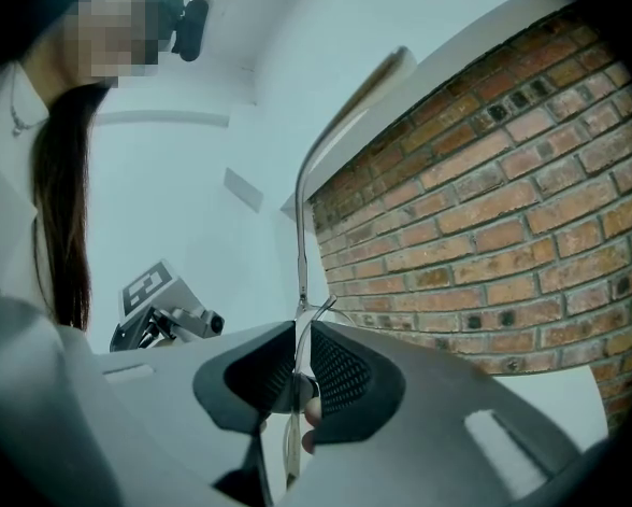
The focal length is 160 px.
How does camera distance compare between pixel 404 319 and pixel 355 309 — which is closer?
pixel 404 319

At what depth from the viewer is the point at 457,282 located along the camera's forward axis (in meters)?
0.315

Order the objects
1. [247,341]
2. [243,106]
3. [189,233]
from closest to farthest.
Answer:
[247,341] → [189,233] → [243,106]

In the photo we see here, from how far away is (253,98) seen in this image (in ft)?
2.632

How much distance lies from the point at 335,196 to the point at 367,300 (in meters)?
0.414

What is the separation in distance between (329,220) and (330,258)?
0.543 ft

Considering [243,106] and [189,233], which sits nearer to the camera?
[189,233]

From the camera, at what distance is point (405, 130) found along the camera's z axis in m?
0.361

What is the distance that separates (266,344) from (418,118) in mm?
574

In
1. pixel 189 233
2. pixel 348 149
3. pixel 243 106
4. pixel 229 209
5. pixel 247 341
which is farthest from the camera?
pixel 243 106

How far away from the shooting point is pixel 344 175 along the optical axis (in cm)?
57.4

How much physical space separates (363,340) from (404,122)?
556 mm

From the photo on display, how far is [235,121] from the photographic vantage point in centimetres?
71.3

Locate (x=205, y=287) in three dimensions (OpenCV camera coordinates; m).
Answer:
(-0.416, 0.137, 0.539)

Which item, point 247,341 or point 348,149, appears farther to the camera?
point 348,149

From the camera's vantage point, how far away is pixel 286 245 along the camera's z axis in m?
0.704

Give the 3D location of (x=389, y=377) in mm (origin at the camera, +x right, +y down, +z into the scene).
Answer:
(29, 49, 53)

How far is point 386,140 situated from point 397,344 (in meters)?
0.549

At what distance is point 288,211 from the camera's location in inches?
29.02

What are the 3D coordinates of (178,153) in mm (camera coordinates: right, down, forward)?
(-668, -481, 556)

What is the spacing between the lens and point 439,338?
34.7 cm

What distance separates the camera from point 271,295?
64.0cm

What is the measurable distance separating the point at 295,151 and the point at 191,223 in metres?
0.506
